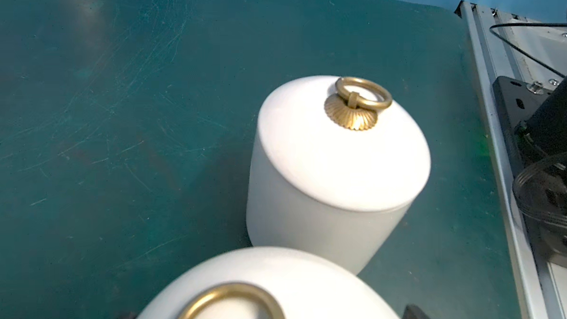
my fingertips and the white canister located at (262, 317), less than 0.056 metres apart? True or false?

True

